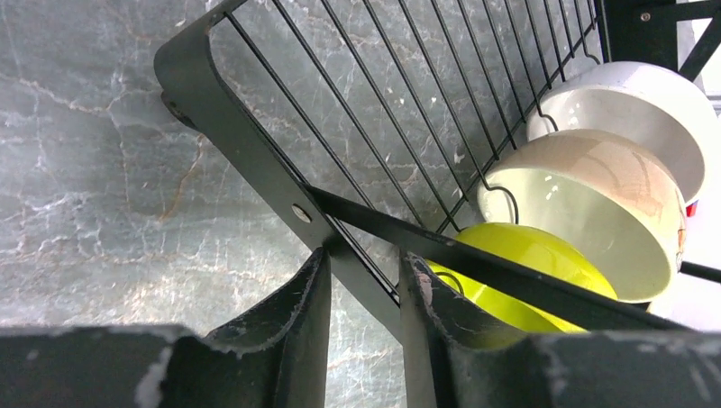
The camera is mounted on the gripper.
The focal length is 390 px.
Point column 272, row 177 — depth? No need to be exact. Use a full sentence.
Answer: The camera is separated from point column 272, row 177 by 0.13 m.
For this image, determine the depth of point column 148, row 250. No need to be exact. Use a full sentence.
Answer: The distance between the camera and point column 148, row 250 comes out to 0.15 m.
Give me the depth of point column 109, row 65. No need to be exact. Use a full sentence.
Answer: Point column 109, row 65 is at a depth of 0.13 m.
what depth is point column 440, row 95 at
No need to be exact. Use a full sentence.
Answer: Measured from the camera, point column 440, row 95 is 0.23 m away.
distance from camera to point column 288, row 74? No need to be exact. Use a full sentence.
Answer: Along the camera's viewing axis, point column 288, row 74 is 0.17 m out.
